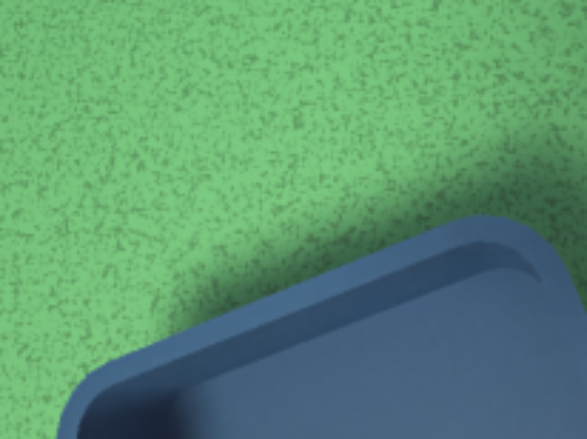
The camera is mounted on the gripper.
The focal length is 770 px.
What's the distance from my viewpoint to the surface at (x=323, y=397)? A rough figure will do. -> 29 cm
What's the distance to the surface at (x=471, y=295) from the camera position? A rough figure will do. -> 28 cm
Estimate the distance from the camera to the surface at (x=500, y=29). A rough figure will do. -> 30 cm
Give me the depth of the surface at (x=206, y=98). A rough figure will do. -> 34 cm
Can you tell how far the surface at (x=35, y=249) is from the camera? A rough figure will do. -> 36 cm
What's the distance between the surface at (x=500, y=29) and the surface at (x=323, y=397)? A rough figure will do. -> 16 cm
